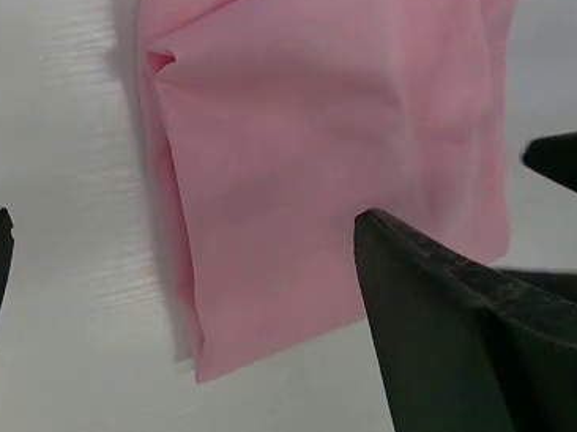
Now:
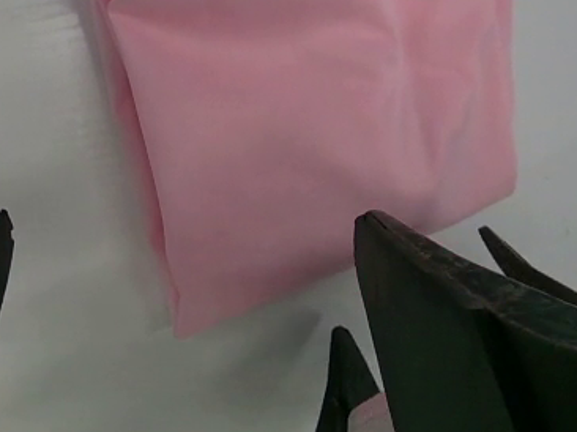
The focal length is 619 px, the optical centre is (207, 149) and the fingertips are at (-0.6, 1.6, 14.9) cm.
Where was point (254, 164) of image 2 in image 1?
[278, 219]
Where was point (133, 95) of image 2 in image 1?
[172, 156]
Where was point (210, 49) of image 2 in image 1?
[242, 116]
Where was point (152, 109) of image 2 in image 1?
[188, 169]
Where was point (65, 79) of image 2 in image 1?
[107, 139]
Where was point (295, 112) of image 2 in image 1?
[316, 174]
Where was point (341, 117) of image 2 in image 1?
[356, 180]
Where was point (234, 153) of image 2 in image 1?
[260, 209]
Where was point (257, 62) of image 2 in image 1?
[283, 129]
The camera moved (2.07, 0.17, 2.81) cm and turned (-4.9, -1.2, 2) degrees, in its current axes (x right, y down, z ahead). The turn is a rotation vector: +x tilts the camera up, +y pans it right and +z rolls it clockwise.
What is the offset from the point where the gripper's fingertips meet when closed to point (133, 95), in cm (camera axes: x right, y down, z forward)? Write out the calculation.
In image 1: (172, 156)
Lens distortion: small
With the camera's turn undone = (172, 156) rotated by (4.9, 1.2, -2) degrees = (184, 104)
Disparity in x = 184 - 133 = 51 px
Pixels from centre = 184 - 207 = -23 px
Depth = (focal length * move right - pixels from centre * move ahead) / disparity = (619 * 2.07 - (-23) * 2.81) / 51 = (1281.33 - (-64.63)) / 51 = 1345.96 / 51 = 26.4 cm
Right of the camera = (x - centre x) * depth / focal length = (133 - 207) * 26.4 / 619 = -3.2 cm
Down from the camera = (y - centre y) * depth / focal length = (95 - 149) * 26.4 / 619 = -2.3 cm
From the fingertips = (right, down, depth) - fingertips = (-3.2, -2.3, 26.4) - (-0.6, 1.6, 14.9) = (-2.6, -3.9, 11.5) cm
If I closed now, would that point be between the fingertips? no
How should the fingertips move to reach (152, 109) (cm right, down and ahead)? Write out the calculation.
In image 1: (188, 169)
Lens distortion: small
With the camera's turn undone = (188, 169) rotated by (4.9, 1.2, -2) degrees = (201, 116)
Disparity in x = 201 - 152 = 49 px
Pixels from centre = 201 - 207 = -6 px
Depth = (focal length * move right - pixels from centre * move ahead) / disparity = (619 * 2.07 - (-6) * 2.81) / 49 = (1281.33 - (-16.86)) / 49 = 1298.19 / 49 = 26.5 cm
Right of the camera = (x - centre x) * depth / focal length = (152 - 207) * 26.5 / 619 = -2.4 cm
Down from the camera = (y - centre y) * depth / focal length = (109 - 149) * 26.5 / 619 = -1.7 cm
From the fingertips = (right, down, depth) - fingertips = (-2.4, -1.7, 26.5) - (-0.6, 1.6, 14.9) = (-1.8, -3.3, 11.6) cm
If I closed now, would that point be between the fingertips? no
